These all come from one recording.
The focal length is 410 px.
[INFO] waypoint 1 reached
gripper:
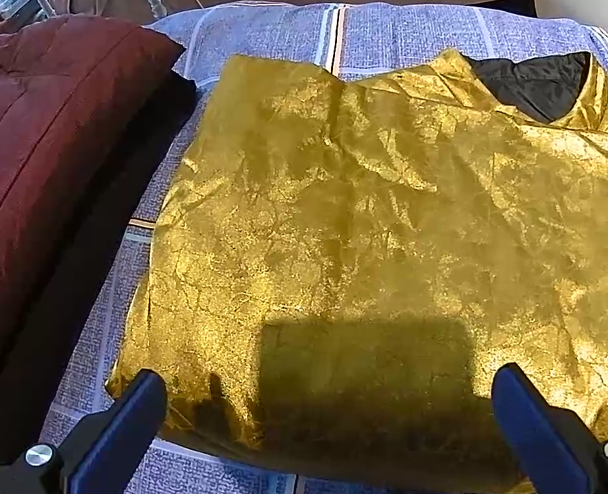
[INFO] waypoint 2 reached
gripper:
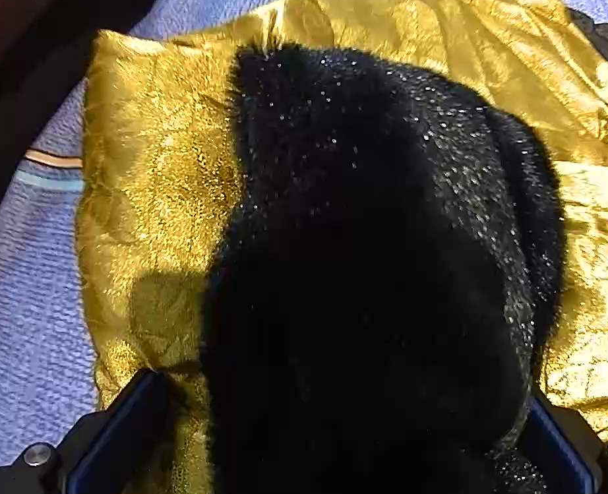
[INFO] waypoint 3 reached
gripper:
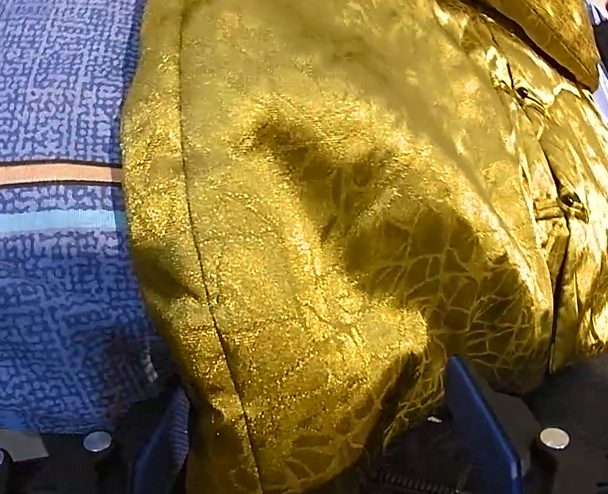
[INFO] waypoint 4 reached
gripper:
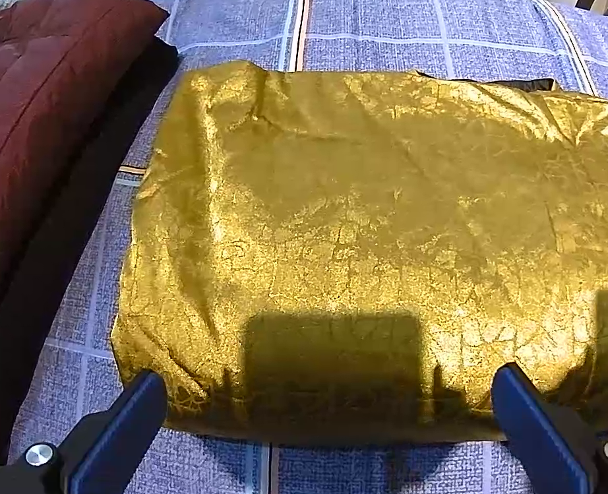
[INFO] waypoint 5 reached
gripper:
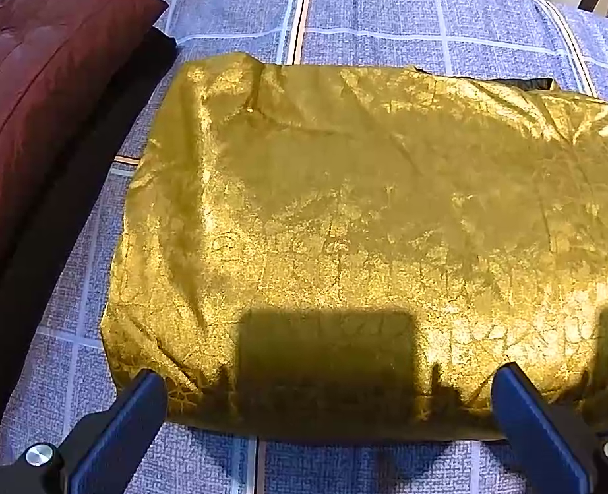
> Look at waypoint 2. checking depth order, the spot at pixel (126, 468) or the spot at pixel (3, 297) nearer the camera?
The spot at pixel (126, 468)
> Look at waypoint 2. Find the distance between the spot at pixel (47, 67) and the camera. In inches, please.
6.3 inches
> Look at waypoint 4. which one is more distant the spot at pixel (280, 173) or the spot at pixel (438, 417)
The spot at pixel (280, 173)
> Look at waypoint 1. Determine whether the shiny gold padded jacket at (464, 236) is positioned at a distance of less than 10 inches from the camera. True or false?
True
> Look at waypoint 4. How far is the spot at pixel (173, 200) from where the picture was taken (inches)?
9.8 inches
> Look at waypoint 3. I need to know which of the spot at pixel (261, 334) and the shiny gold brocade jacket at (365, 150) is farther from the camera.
The shiny gold brocade jacket at (365, 150)
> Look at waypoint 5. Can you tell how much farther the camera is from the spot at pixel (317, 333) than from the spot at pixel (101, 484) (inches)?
5.1 inches
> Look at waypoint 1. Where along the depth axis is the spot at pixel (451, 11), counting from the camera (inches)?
14.1 inches
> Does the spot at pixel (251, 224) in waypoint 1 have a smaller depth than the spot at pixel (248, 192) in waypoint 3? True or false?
False
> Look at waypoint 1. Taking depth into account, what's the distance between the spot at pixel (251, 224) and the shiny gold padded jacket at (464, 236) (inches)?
4.2 inches
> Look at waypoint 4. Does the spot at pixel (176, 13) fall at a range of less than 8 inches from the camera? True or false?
False
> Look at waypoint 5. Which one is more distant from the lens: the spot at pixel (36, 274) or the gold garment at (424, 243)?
The spot at pixel (36, 274)
